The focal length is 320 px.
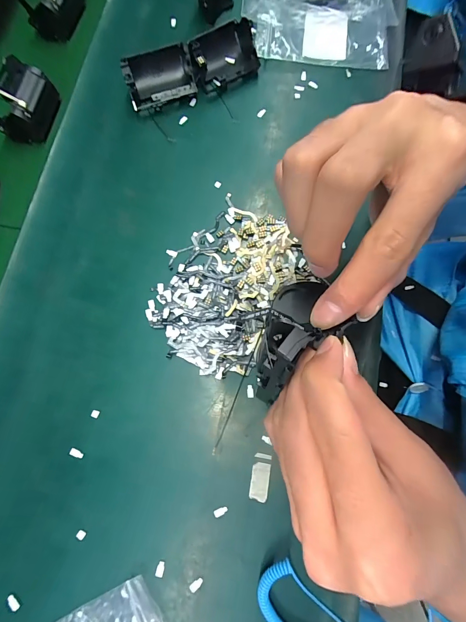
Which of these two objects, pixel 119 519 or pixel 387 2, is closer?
pixel 119 519

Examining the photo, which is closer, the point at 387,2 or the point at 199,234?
the point at 199,234

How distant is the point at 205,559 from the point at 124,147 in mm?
400

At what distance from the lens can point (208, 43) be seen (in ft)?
1.16

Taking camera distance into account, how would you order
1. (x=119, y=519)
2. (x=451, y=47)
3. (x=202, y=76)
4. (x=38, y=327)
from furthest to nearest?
1. (x=202, y=76)
2. (x=38, y=327)
3. (x=119, y=519)
4. (x=451, y=47)

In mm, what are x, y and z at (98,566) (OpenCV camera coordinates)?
(-108, 204, 253)

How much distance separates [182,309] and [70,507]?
7.48 inches

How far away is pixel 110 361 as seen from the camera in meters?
0.29

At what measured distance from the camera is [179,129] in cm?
35.0

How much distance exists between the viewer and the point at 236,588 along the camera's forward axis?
0.820 feet

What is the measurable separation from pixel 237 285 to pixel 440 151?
19.7cm

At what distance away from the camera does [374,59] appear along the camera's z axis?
362 millimetres

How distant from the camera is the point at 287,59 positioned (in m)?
0.36

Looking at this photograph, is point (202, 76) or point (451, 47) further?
point (202, 76)

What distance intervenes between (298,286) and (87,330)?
8.68 inches

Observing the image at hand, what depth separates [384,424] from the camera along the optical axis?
0.14 metres

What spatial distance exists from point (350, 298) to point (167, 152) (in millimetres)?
282

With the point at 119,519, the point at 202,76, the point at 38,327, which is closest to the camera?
the point at 119,519

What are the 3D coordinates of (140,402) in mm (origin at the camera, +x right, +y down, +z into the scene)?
(-84, 83, 285)

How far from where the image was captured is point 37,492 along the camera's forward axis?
0.879ft

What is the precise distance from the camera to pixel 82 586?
0.25 meters

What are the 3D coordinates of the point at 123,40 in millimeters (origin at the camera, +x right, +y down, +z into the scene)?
(-132, -324, 380)

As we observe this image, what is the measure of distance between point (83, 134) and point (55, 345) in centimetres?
23.1
